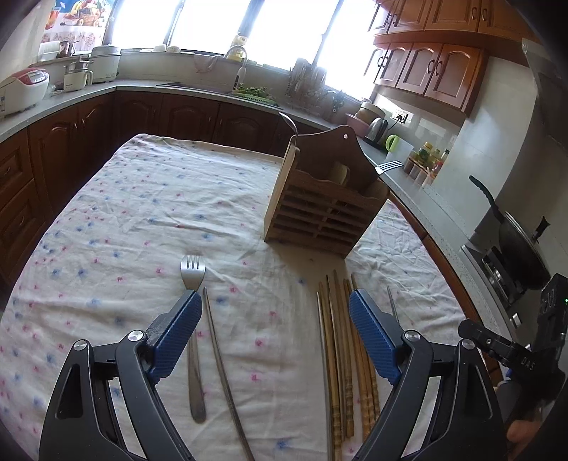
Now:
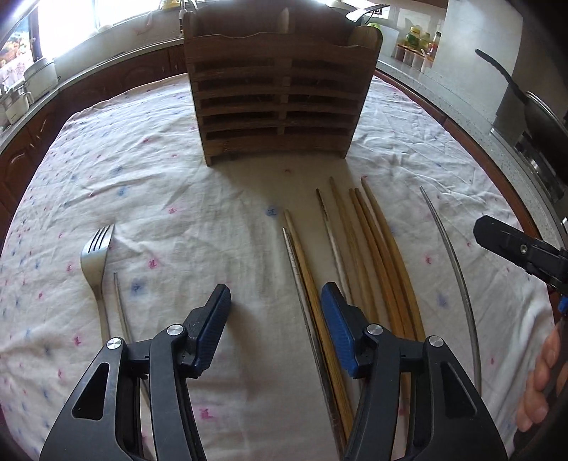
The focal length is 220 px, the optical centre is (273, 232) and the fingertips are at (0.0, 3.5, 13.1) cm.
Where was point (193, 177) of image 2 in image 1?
[257, 246]
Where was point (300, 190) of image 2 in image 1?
[317, 273]
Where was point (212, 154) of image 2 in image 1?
[271, 236]
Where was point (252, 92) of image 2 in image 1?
[310, 211]
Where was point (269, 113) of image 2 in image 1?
[314, 224]
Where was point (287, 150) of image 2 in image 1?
[313, 247]
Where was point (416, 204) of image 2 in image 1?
[382, 295]
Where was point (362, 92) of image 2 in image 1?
[367, 223]
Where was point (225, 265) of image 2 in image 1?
[275, 302]
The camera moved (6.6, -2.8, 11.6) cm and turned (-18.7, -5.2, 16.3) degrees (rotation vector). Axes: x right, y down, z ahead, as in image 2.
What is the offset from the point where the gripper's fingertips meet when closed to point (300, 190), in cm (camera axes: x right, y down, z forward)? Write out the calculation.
Match in image 1: (317, 273)
Lens distortion: small
With the camera's turn undone = (317, 273) rotated by (18.7, 5.2, -16.3) degrees = (338, 184)
Shift in x = 338 - 300 = 38 px
Pixels from centre = 338 - 273 = 65 px
Depth = (focal length × move right - pixels from centre × move ahead) / shift = (220 × 6.6 - 65 × 11.6) / 38 = (1452 - 754) / 38 = 698 / 38 = 18.4 cm
Right of the camera = (x - centre x) × depth / focal length = (300 - 273) × 18.4 / 220 = 2.3 cm
Down from the camera = (y - centre y) × depth / focal length = (190 - 232) × 18.4 / 220 = -3.5 cm
From the fingertips = (right, down, depth) - fingertips = (2.3, -3.5, 18.4) - (0.0, 3.5, 13.1) = (2.3, -7.0, 5.3) cm
Between the fingers? no
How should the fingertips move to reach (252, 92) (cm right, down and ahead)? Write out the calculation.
Match in image 1: (310, 211)
Lens distortion: too large to triangulate
Depth ≈ 13.8 cm
Right of the camera ≈ -1.5 cm
Down from the camera ≈ -10.4 cm
From the fingertips = (right, down, depth) - fingertips = (-1.5, -10.4, 13.8) - (0.0, 3.5, 13.1) = (-1.5, -13.9, 0.7) cm
Between the fingers? no
